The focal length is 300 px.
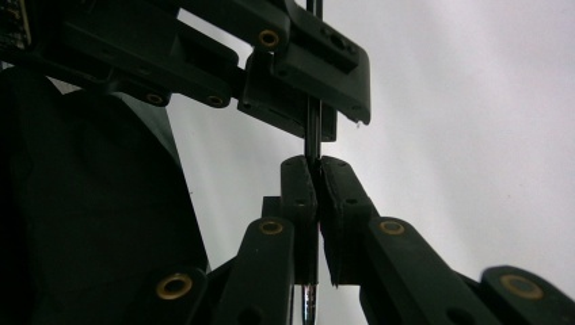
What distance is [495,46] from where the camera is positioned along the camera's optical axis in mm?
183

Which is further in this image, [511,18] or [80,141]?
[80,141]

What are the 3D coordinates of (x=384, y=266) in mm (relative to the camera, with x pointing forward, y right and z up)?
(59, 20, -21)

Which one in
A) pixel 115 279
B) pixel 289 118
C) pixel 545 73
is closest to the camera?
pixel 289 118

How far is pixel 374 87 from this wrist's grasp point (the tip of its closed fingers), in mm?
110

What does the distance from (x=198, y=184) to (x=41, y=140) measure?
0.139m

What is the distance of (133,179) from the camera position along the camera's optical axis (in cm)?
24.9

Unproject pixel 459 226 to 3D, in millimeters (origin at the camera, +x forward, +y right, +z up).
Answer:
(180, 106, -40)

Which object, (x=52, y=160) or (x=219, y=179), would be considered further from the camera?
(x=52, y=160)

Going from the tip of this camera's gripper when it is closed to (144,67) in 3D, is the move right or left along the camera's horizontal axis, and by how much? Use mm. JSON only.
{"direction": "left", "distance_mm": 56}

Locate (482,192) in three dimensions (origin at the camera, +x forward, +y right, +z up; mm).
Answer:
(179, 120, -19)

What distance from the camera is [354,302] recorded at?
18.7 cm

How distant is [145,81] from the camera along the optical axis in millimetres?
107

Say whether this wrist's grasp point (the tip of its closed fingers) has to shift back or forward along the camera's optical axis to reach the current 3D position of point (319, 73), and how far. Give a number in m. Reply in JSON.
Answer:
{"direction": "back", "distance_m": 0.038}

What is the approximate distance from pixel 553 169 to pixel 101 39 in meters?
0.234

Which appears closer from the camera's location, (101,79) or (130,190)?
(101,79)

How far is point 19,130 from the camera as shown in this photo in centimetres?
23.4

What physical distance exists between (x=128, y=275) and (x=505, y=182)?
276 millimetres

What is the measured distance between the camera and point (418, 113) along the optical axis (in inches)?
7.40

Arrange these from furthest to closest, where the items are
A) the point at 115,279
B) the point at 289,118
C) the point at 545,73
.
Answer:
1. the point at 115,279
2. the point at 545,73
3. the point at 289,118

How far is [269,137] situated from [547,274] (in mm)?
186

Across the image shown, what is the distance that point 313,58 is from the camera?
0.248 ft

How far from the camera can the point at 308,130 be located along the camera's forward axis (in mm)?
87

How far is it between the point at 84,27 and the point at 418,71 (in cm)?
17.9

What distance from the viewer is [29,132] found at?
23.3cm

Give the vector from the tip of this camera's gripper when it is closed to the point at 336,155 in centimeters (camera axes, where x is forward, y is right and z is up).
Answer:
(8.3, 2.4, 1.1)

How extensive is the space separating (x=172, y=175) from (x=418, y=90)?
20.6 centimetres
